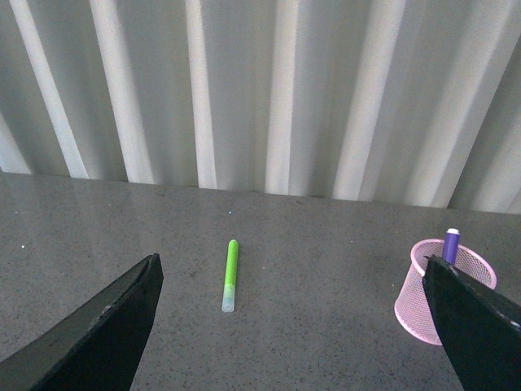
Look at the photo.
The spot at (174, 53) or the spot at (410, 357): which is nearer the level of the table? The spot at (410, 357).
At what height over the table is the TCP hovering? About 10.8 inches.
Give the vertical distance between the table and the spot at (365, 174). About 2.6 inches.
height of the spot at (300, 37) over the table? About 12.0 inches.
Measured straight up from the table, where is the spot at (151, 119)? About 5.7 inches.
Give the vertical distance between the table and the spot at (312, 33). About 12.3 inches.
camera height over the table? About 13.6 inches.
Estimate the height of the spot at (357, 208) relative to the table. About 0.0 inches.
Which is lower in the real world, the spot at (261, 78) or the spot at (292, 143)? The spot at (292, 143).
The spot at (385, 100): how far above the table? About 8.4 inches.
